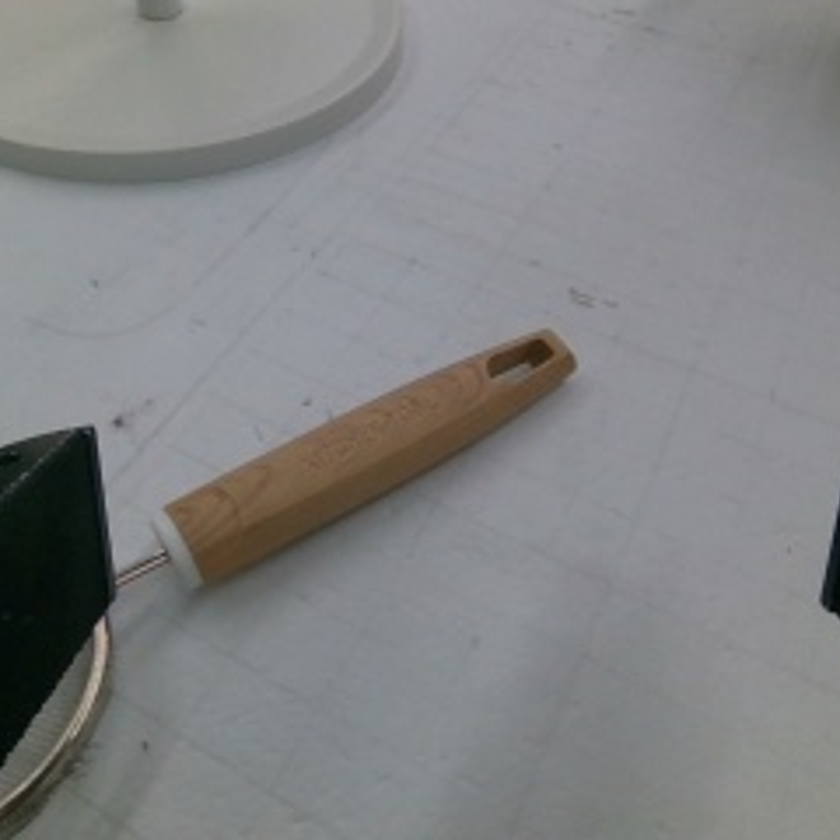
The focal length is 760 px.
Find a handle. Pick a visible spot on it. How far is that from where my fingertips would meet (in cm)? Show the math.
Where the fingertips would meet: pixel (457, 470), depth ≈ 11.4 cm
Handle: pixel (365, 453), depth ≈ 18.6 cm
Forward = object depth - fingertip depth = 18.6 - 11.4 = 7.2 cm
Right of the fingertips ≈ -1.6 cm
Down from the fingertips ≈ 0.1 cm
Straight-line distance = sqrt(forward^2 + right^2 + down^2) = sqrt(7.2^2 + (-1.6)^2 + 0.1^2) = 7.4 cm
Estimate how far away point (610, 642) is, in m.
0.18
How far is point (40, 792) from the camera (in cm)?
15.3
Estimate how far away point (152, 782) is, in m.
0.15
